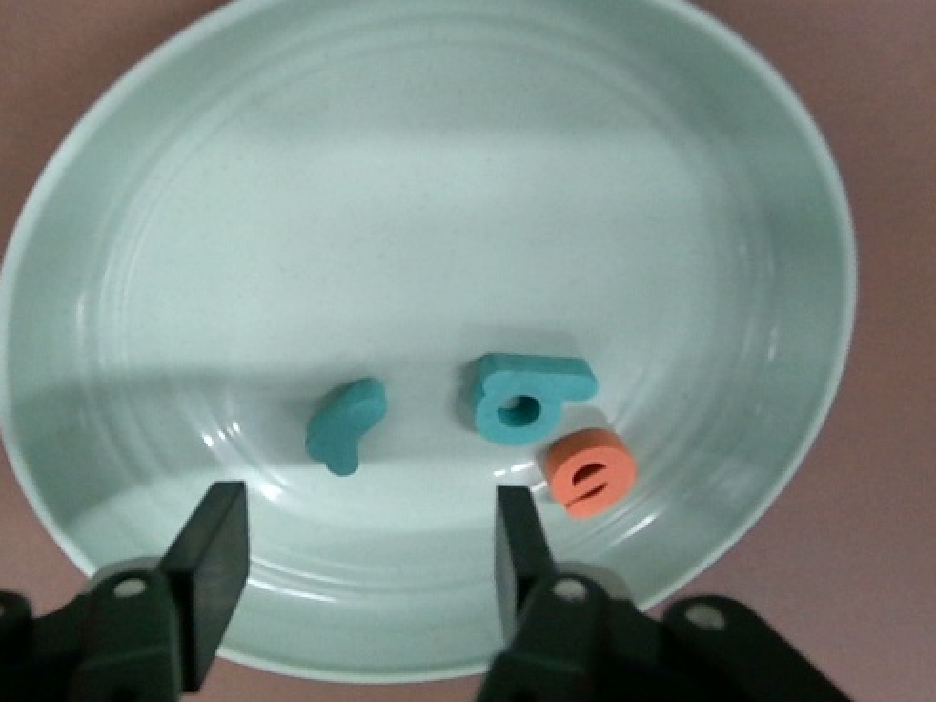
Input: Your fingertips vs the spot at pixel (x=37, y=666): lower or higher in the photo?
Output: higher
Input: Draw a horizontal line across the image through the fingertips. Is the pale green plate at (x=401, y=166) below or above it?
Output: above
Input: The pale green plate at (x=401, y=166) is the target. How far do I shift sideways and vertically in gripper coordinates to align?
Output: right: 0.006 metres, up: 0.079 metres
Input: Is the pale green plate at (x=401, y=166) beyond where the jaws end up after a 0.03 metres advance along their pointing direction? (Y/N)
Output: N
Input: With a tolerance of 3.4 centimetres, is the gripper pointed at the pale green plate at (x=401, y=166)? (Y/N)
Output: N
